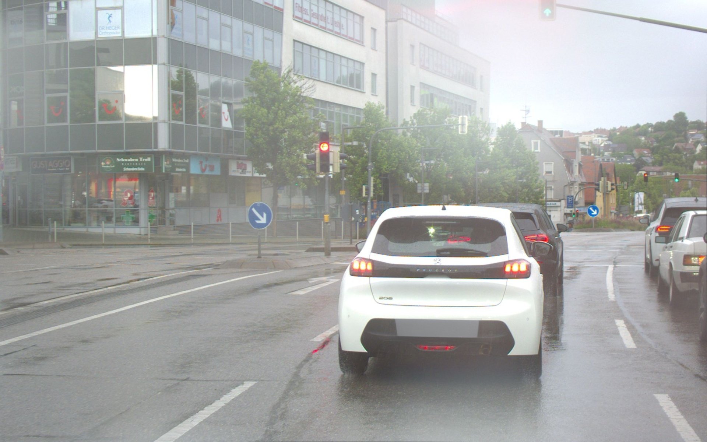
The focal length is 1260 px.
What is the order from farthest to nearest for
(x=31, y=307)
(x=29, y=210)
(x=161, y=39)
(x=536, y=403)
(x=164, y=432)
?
(x=29, y=210) → (x=161, y=39) → (x=31, y=307) → (x=536, y=403) → (x=164, y=432)

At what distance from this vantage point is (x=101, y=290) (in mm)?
19625

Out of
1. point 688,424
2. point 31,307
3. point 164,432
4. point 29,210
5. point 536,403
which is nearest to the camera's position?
point 164,432

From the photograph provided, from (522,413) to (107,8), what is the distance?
2278 inches

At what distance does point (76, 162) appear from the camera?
6578 centimetres

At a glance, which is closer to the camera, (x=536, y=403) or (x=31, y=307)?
(x=536, y=403)

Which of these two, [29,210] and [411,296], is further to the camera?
[29,210]

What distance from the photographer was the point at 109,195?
73.8 metres

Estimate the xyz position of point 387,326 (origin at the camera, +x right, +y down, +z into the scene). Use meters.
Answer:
(0.29, 0.86, 9.94)

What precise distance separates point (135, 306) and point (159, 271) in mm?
7862

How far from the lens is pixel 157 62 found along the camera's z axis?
63.8 m

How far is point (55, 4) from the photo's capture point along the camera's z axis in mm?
65932

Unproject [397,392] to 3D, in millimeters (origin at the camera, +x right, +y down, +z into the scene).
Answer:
(361, 1355, 9778)

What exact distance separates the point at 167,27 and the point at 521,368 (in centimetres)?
5580

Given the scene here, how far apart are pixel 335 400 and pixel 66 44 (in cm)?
5835

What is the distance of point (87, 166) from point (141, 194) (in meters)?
4.31

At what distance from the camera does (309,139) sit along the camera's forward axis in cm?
6891

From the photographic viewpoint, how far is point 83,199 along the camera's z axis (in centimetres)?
7946

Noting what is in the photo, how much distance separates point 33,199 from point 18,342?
2364 inches

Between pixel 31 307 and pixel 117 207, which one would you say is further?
pixel 117 207

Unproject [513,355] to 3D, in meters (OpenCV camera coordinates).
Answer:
(1.26, 1.07, 9.82)

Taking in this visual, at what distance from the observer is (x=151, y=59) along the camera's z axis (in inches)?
2521

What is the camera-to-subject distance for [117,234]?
54076 millimetres
